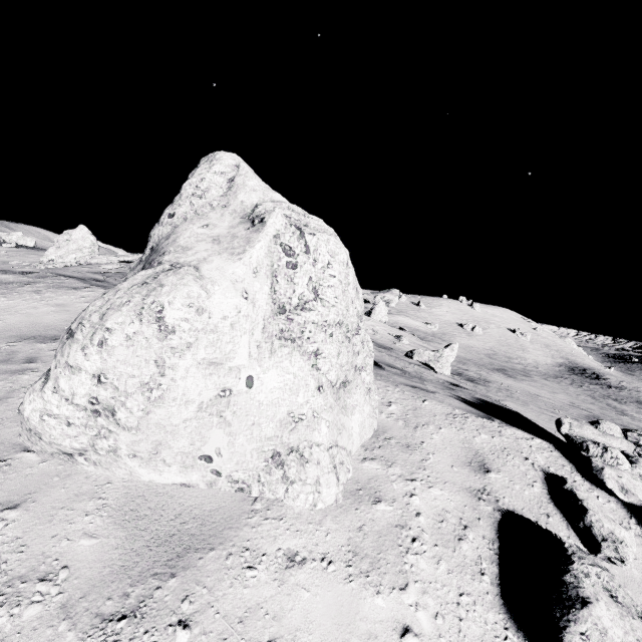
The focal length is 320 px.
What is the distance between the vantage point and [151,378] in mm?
1793

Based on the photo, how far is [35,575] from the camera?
1570 millimetres

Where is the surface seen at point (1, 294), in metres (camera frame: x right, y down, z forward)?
(-5.40, -0.45, 5.42)

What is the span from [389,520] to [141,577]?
1.57 meters

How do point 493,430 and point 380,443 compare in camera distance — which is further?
point 493,430

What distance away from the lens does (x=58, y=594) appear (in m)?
1.52

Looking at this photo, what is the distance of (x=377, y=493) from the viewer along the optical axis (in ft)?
8.28

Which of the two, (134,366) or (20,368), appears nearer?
(134,366)

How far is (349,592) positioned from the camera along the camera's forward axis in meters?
1.87

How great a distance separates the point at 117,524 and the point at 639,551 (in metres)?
4.10

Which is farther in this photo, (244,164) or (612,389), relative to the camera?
(612,389)

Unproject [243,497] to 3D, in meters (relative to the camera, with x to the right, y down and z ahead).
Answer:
(-0.54, 1.23, 2.23)

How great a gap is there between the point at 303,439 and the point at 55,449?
1596 mm

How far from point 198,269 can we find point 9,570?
70.1 inches

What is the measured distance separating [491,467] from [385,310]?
47.0m

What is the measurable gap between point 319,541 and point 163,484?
44.2 inches

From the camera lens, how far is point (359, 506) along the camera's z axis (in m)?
2.37

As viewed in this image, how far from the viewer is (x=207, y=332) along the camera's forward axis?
74.9 inches

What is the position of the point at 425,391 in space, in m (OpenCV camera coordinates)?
(1.63, 1.10, 5.00)

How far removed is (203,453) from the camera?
2146 mm

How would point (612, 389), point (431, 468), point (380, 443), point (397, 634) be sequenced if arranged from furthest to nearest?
1. point (612, 389)
2. point (380, 443)
3. point (431, 468)
4. point (397, 634)

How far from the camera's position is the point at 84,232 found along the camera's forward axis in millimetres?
26094

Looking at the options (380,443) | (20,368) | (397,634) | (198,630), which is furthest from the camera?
(20,368)
